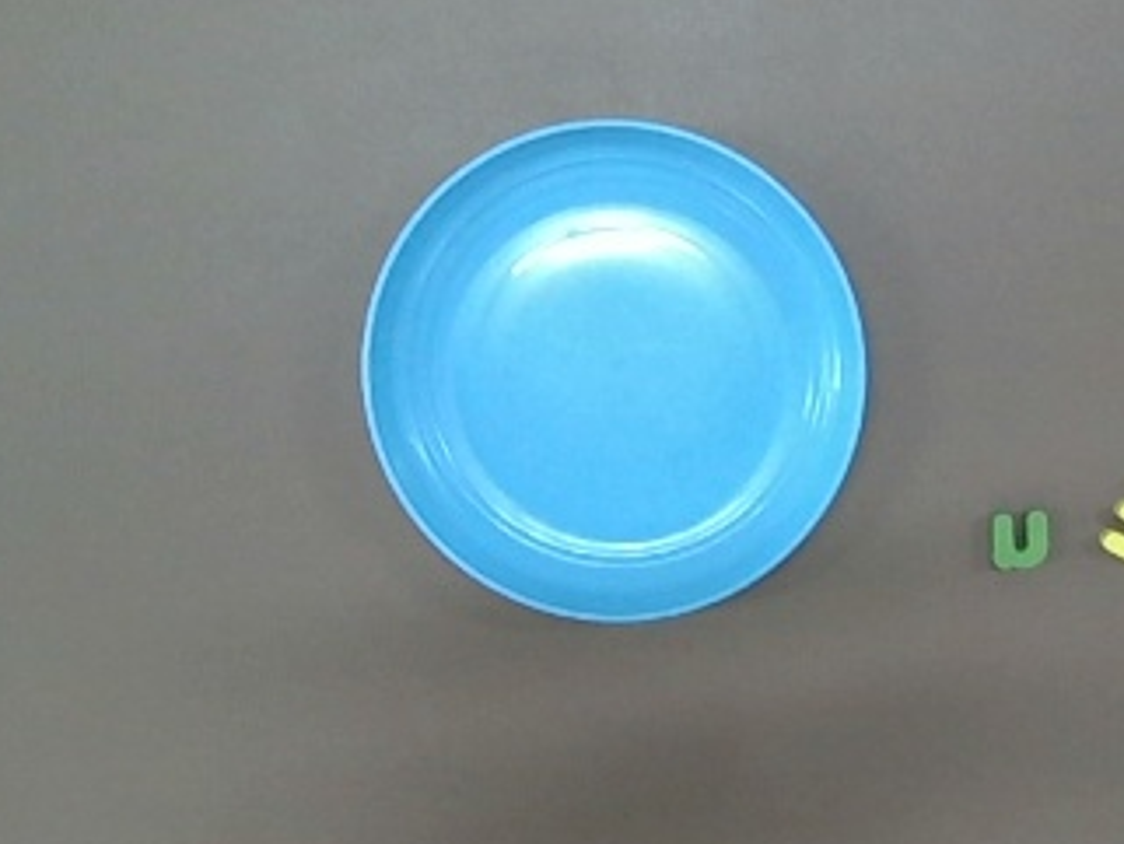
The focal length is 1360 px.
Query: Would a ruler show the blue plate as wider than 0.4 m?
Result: nope
